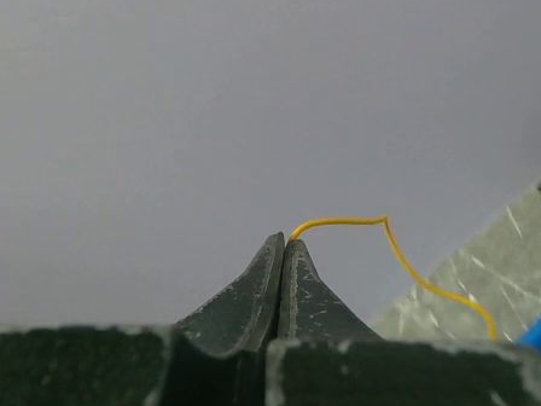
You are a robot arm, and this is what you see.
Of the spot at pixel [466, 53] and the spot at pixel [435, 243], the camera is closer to the spot at pixel [466, 53].
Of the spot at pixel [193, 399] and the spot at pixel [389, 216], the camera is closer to the spot at pixel [193, 399].
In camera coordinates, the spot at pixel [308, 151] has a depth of 0.597 metres.
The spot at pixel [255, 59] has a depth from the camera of 0.542 metres.
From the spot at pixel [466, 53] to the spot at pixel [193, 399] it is 0.615 metres.
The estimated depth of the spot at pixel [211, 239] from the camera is 0.634 metres.
